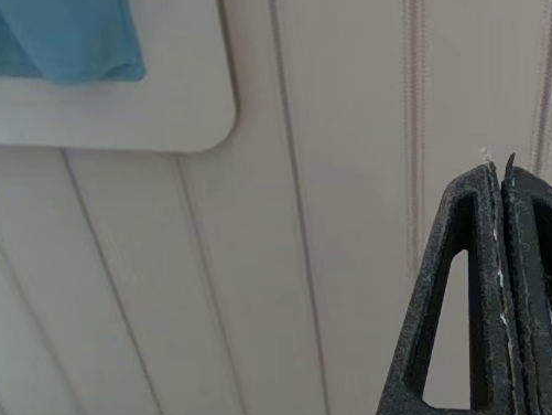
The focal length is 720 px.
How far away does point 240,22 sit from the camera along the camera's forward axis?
66.7cm

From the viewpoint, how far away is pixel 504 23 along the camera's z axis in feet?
2.005

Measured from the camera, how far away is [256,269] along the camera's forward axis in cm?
86.6

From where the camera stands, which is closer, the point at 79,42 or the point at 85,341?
the point at 79,42

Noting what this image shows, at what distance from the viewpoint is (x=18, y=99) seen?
0.746 meters

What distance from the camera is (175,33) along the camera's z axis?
66.6cm

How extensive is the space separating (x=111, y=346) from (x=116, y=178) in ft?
0.957

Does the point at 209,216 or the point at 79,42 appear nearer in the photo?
the point at 79,42

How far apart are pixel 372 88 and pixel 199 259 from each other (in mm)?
313

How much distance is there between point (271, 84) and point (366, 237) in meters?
0.208

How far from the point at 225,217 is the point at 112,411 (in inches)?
17.36

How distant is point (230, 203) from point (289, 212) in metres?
0.064

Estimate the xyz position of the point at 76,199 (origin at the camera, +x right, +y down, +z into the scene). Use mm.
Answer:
(-210, -8, 843)

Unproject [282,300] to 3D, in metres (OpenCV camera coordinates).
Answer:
(0.010, 0.115, 0.892)

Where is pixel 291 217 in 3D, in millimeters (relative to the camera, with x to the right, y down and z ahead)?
(19, 13, 802)

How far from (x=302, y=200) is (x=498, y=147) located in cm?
22.0

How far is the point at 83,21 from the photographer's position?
2.094 ft

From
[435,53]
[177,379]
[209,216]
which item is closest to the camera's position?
[435,53]

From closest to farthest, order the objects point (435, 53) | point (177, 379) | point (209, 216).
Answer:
point (435, 53) < point (209, 216) < point (177, 379)

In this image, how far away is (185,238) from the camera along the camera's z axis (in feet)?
2.802

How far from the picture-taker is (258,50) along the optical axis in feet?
2.232

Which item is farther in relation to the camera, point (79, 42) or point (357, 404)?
point (357, 404)

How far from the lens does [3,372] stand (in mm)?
1092
